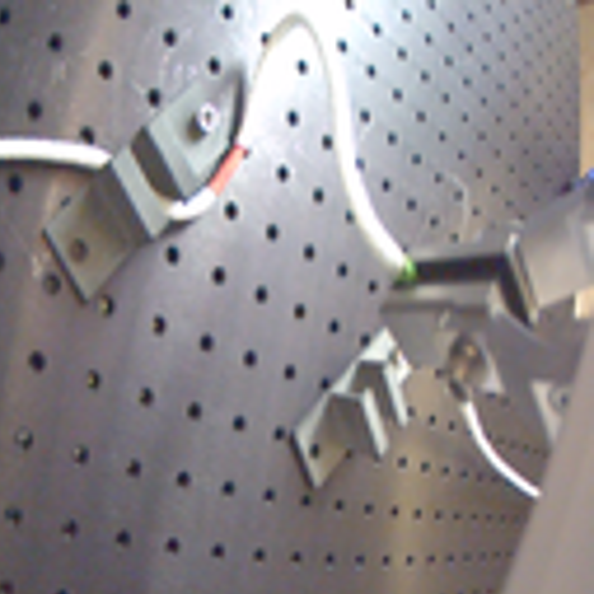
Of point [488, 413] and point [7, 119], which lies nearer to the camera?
point [7, 119]

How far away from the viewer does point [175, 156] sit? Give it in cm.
19.6

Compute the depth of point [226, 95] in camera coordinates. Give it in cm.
23.7

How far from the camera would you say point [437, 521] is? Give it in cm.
33.8

